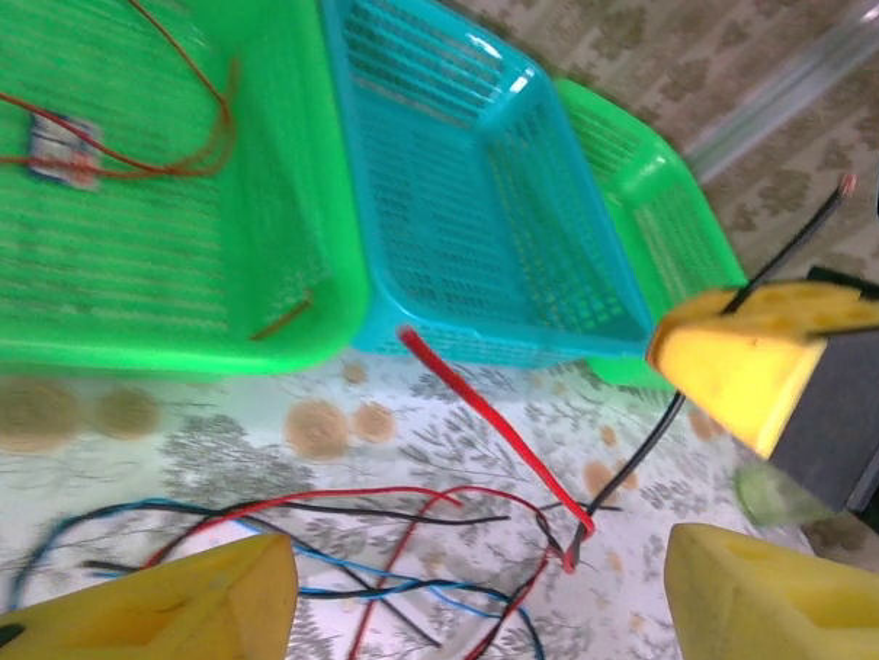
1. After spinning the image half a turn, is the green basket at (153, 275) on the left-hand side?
No
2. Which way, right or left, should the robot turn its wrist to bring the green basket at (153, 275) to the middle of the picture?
Left
